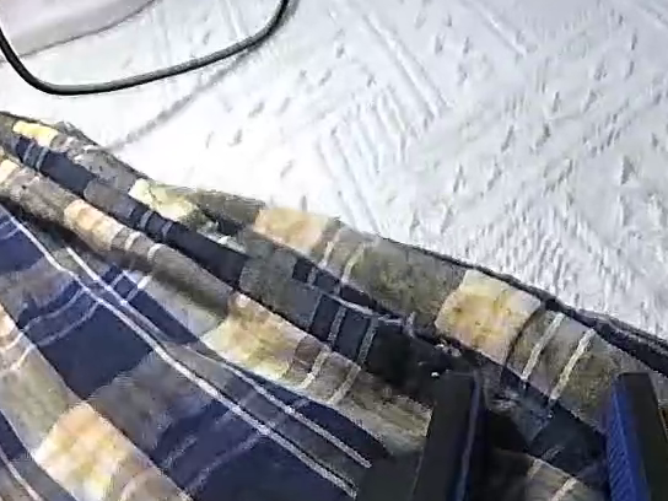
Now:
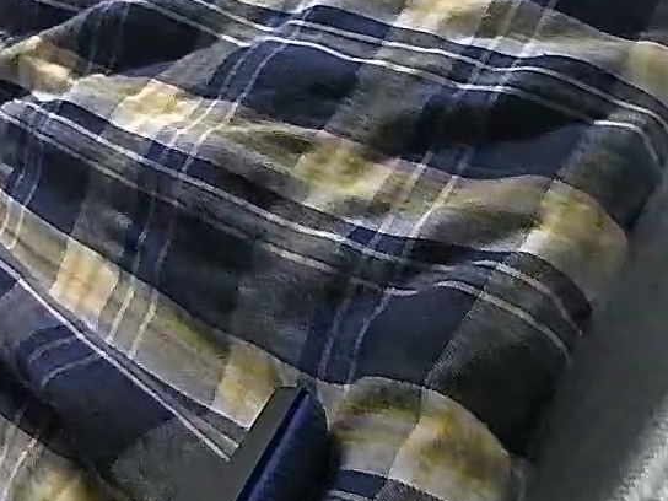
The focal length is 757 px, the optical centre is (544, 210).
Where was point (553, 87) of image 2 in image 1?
out of view
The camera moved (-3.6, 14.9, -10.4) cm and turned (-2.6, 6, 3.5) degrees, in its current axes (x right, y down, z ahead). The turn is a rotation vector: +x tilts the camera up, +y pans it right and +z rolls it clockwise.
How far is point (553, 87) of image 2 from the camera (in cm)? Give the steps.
Match in image 1: out of view, so can't triangulate
Depth ≈ 14.4 cm
